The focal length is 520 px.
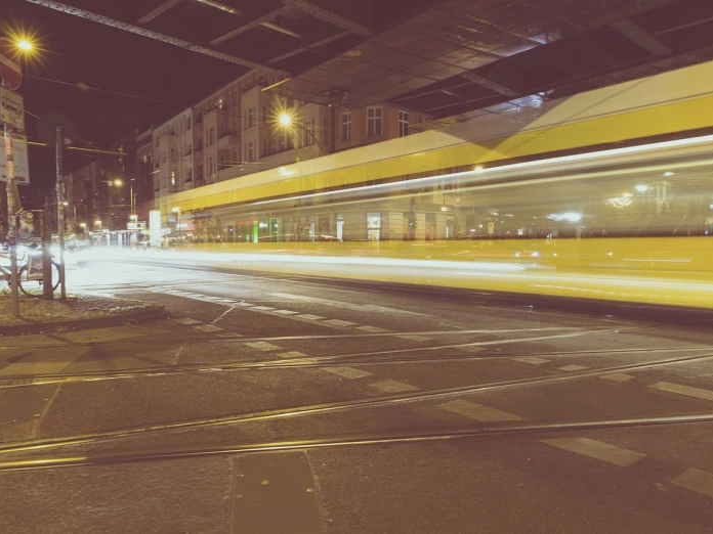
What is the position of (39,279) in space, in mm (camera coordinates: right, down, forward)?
(-7683, 310, 12596)

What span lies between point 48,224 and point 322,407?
8796mm

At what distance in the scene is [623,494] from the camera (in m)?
3.07

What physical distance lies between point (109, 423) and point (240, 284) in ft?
41.5

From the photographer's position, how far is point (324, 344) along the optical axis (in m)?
7.40

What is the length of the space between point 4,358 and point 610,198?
32.7 ft

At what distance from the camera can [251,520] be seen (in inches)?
108

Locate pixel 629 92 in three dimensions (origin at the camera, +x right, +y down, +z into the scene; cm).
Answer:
(493, -316, 952)

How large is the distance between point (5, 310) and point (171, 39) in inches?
270

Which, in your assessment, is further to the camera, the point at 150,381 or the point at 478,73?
the point at 478,73

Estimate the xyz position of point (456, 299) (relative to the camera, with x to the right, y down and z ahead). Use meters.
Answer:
(2.57, 0.83, 13.51)

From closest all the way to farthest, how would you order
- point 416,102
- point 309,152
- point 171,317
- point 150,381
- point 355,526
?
point 355,526 → point 150,381 → point 171,317 → point 416,102 → point 309,152

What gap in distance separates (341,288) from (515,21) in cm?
840

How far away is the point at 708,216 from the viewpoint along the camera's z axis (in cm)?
858

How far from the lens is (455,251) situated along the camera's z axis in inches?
507

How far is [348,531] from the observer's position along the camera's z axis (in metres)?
2.65

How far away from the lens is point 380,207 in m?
14.6

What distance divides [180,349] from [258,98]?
119 ft

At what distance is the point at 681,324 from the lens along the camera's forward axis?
9487 millimetres

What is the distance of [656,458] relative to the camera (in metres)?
3.58

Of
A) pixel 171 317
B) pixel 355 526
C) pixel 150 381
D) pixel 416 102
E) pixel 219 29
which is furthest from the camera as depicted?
pixel 416 102

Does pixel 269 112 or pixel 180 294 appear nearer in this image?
pixel 180 294

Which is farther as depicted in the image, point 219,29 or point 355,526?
point 219,29
